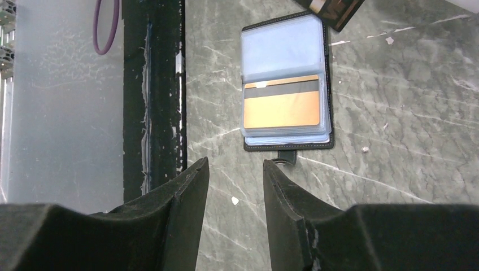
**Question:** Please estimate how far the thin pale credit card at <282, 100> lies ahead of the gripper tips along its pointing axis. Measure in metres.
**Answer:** 0.121 m.

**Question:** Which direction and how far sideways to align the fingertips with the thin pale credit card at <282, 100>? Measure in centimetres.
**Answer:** That's 4.7 cm right.

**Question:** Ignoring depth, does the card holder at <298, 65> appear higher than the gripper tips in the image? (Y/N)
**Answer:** Y.

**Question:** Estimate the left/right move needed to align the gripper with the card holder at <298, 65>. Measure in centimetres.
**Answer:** My estimate is 6.4 cm right.

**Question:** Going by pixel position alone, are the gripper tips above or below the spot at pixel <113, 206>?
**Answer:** In the photo, the gripper tips are above the spot at pixel <113, 206>.

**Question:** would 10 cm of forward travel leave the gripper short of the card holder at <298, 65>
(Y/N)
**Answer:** Y.

